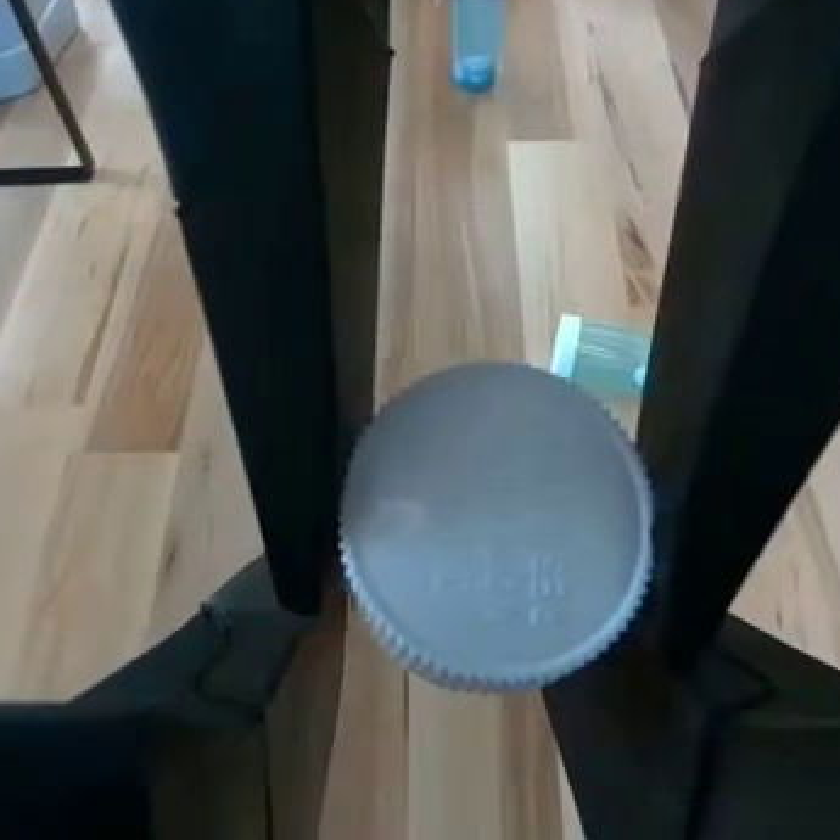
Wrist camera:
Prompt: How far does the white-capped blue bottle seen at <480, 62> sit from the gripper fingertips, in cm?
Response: 35.1 cm.

